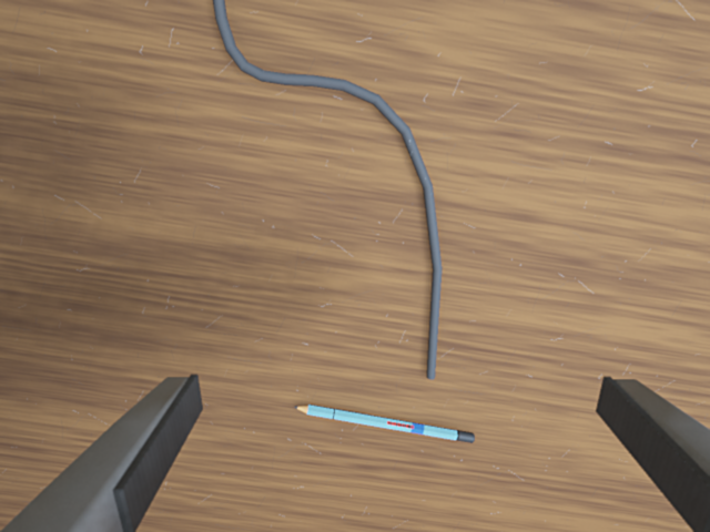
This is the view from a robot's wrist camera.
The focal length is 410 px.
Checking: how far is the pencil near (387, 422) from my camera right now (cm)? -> 29.0
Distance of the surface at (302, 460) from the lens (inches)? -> 12.2
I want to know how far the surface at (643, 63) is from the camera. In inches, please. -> 8.7
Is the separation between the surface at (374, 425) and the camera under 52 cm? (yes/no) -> yes
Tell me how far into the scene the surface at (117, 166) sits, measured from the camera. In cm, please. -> 24.2
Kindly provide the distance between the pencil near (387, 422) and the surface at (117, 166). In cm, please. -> 24.0
